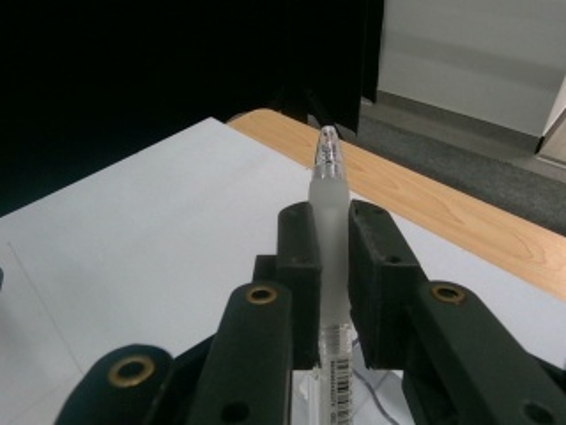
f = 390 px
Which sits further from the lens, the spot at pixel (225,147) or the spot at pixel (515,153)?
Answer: spot at pixel (515,153)
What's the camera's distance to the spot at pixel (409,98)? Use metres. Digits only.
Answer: 1.75
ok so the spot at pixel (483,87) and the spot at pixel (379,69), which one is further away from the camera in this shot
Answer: spot at pixel (379,69)
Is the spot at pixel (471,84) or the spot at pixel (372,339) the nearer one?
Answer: spot at pixel (372,339)
